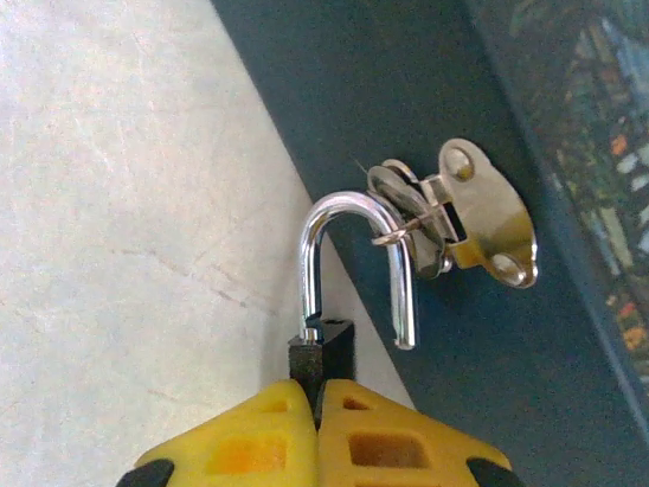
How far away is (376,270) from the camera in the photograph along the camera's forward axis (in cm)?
11.2

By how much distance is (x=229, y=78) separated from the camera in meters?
0.116

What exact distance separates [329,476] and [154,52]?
99mm

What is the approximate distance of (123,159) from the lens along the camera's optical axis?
0.348ft

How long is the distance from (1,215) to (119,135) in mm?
30

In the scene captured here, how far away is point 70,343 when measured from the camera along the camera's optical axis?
0.101m

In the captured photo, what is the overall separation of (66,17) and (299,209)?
0.229 feet

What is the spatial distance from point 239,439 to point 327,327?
0.041 m

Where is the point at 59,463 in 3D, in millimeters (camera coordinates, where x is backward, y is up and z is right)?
(-99, -48, -58)

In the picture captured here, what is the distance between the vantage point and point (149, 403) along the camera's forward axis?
0.350 ft

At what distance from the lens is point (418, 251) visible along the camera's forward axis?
0.085 metres

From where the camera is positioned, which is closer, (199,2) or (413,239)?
(413,239)

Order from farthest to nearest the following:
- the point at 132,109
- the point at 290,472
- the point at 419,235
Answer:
1. the point at 132,109
2. the point at 419,235
3. the point at 290,472

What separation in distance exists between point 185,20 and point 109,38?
0.019 metres

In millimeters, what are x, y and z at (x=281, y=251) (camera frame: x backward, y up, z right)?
(-120, -2, -11)

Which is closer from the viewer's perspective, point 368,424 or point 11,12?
point 368,424

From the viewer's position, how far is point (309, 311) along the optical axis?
9.9 centimetres

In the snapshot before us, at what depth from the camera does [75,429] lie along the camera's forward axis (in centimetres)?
10.1

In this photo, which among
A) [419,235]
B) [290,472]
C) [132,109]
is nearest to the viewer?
[290,472]

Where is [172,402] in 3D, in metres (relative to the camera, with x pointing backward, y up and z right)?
(-0.109, -0.037, -0.036)

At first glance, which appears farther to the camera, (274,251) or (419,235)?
(274,251)

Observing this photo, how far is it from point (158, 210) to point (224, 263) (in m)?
0.020

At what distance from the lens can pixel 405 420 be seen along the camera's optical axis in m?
0.074
